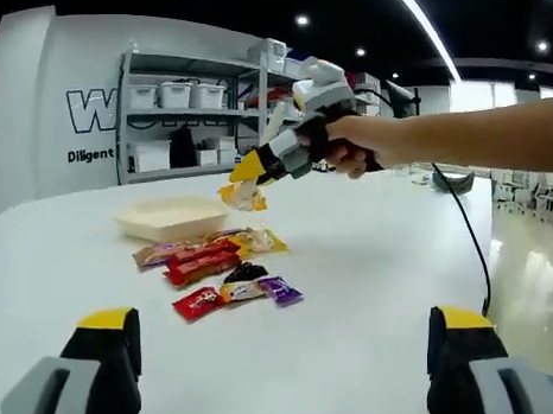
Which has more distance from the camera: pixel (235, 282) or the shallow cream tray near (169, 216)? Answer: the shallow cream tray near (169, 216)
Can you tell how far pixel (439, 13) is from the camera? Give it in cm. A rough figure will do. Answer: 209 centimeters
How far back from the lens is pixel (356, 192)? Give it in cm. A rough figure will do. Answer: 75 centimeters
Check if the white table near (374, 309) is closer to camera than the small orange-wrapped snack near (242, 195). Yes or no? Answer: yes
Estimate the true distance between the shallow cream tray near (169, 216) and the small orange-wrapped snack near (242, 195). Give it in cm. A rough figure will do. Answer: 24 centimeters
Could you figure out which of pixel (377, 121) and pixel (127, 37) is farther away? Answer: pixel (127, 37)
